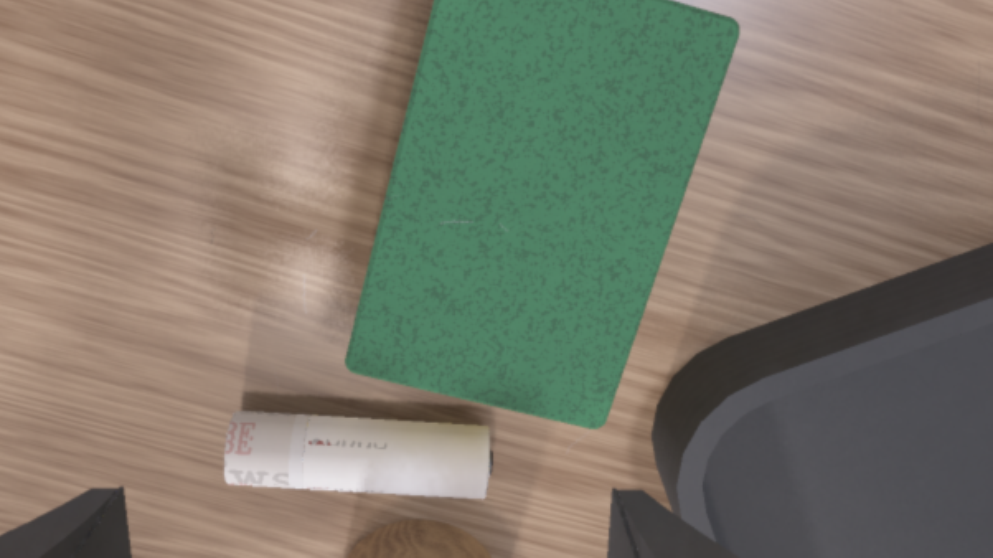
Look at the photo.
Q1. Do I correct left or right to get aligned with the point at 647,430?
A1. right

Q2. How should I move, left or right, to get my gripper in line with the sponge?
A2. right

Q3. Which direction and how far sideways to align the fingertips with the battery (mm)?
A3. left by 10

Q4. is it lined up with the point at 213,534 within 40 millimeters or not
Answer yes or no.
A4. No

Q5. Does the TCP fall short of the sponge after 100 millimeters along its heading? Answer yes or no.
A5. No

